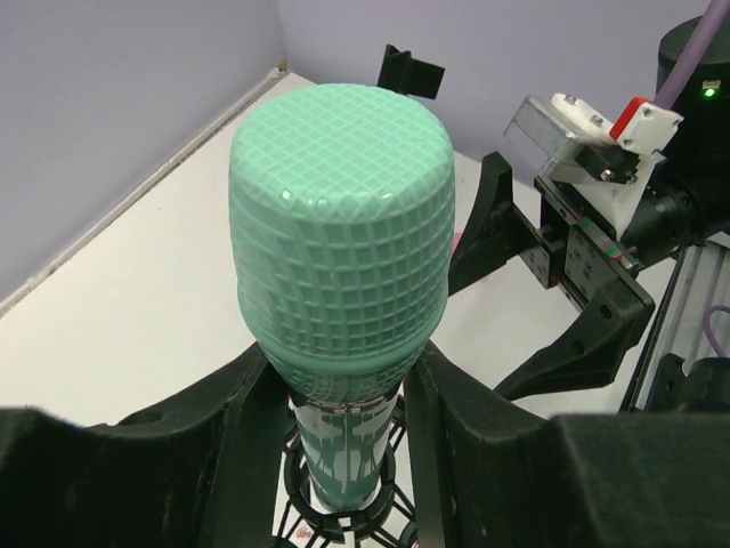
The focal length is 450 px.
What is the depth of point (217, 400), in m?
0.084
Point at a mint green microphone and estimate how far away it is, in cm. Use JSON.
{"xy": [340, 191], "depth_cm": 6.2}
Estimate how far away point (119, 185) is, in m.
0.654
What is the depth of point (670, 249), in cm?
26.9
